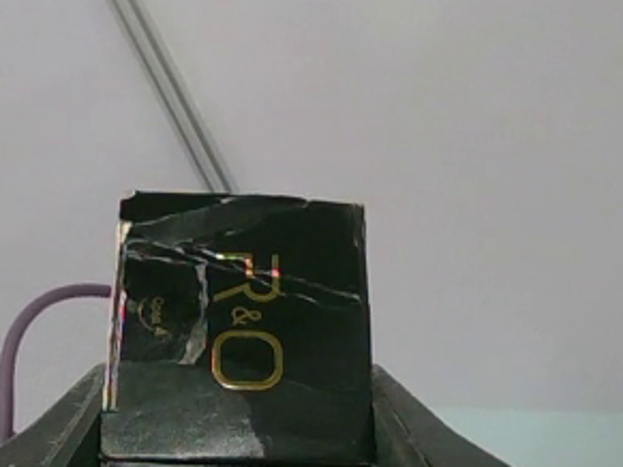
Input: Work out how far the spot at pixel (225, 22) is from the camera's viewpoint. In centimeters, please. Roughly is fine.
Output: 97 centimeters
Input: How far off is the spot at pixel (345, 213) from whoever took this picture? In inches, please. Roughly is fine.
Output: 5 inches
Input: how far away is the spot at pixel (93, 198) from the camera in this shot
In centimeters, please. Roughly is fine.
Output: 100 centimeters
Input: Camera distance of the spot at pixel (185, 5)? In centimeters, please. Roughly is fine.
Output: 100 centimeters
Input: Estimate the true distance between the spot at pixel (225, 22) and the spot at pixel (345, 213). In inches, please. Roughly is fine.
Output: 34 inches
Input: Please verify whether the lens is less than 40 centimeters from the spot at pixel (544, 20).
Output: no
